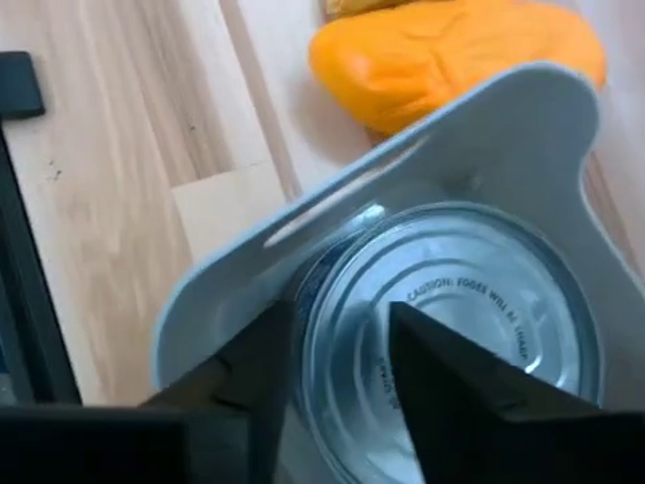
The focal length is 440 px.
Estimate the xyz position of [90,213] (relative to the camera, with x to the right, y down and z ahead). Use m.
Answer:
(-0.091, -0.011, 0.166)

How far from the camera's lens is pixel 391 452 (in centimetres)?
10.4

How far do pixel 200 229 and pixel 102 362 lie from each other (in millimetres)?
63

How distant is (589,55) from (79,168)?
20.0 cm

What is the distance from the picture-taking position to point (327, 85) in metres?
0.163

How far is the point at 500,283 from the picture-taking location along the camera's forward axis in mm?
112

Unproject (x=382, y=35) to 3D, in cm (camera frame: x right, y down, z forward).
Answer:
(2.1, -7.2, 15.4)

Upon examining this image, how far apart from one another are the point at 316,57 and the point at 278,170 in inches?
1.83

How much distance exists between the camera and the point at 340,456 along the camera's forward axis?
0.335 ft

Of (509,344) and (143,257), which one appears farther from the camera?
(143,257)

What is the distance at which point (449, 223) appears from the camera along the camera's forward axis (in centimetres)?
11.0

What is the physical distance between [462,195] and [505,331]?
5.2 centimetres

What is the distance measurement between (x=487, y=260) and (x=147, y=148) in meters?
0.135

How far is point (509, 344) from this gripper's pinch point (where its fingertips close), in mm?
43

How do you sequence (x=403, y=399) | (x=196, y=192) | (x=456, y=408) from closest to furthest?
(x=456, y=408) < (x=403, y=399) < (x=196, y=192)

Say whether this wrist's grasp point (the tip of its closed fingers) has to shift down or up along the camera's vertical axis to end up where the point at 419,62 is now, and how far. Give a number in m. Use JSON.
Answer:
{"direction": "up", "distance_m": 0.079}

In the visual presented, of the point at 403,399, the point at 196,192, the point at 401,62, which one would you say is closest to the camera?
the point at 403,399

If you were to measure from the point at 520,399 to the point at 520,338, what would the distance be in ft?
0.187

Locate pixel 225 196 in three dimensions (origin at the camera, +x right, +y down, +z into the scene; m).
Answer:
(-0.040, -0.018, 0.177)

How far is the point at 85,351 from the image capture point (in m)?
0.160

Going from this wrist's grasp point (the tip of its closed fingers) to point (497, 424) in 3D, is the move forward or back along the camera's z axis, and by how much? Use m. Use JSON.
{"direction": "back", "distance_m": 0.051}

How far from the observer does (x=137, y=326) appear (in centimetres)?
16.5

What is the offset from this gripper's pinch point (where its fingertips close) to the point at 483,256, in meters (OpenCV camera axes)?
(0.035, -0.015, 0.001)

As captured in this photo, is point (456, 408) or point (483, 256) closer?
point (456, 408)

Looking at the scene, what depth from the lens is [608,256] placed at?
0.447ft

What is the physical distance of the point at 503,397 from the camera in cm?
6.3
